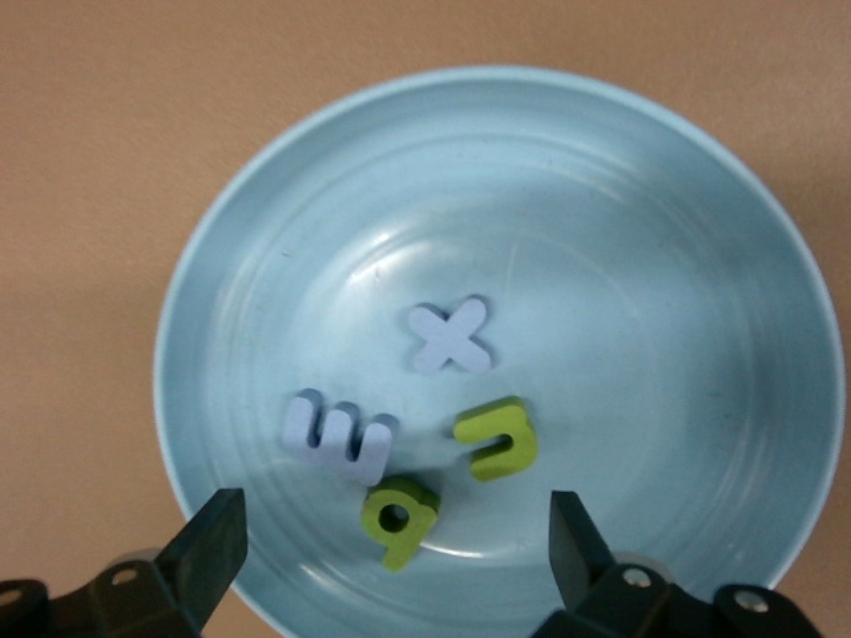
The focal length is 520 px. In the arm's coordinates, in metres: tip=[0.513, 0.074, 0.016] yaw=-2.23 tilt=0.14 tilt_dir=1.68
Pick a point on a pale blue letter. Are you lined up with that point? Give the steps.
Pale blue letter: pixel (339, 440)
Spot straight below the gripper: (402, 502)
Gap right in the picture ≈ -0.020 m
Gap up in the picture ≈ 0.021 m
Picture right, in the arm's axes = (cos(yaw), sin(yaw)) = (cos(-2.23), sin(-2.23)) = (-0.612, -0.790)
Picture up, in the arm's axes = (-sin(yaw), cos(yaw)) = (0.790, -0.612)
Move = gap right × picture right + gap up × picture up = -0.020 × (-0.612, -0.790) + 0.021 × (0.790, -0.612) = (0.029, 0.003) m
New position = tip + move = (0.513, 0.074) + (0.029, 0.003) = (0.542, 0.077) m
Length of the move = √(0.029² + 0.003²) = 0.029 m
Lined up (within 0.02 m)? 0.029 ≥ 0.02, so no
